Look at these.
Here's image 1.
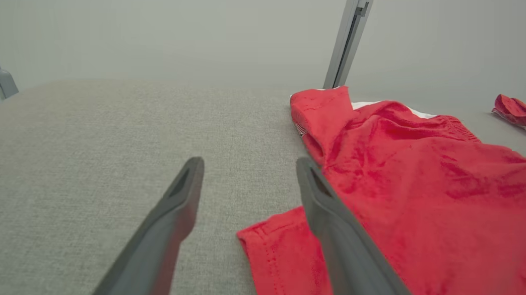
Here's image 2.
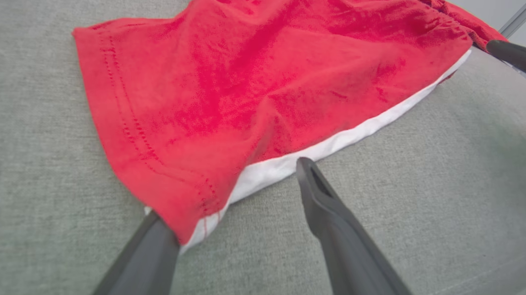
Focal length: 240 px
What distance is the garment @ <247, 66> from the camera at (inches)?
6.3 in

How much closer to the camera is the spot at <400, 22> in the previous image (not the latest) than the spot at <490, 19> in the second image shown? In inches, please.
10.8 in

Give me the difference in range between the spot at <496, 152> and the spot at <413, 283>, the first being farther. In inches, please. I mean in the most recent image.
3.8 in

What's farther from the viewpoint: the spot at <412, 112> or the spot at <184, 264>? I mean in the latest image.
The spot at <412, 112>

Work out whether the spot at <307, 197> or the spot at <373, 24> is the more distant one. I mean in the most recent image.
The spot at <373, 24>

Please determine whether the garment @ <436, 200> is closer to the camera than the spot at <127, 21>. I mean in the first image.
Yep

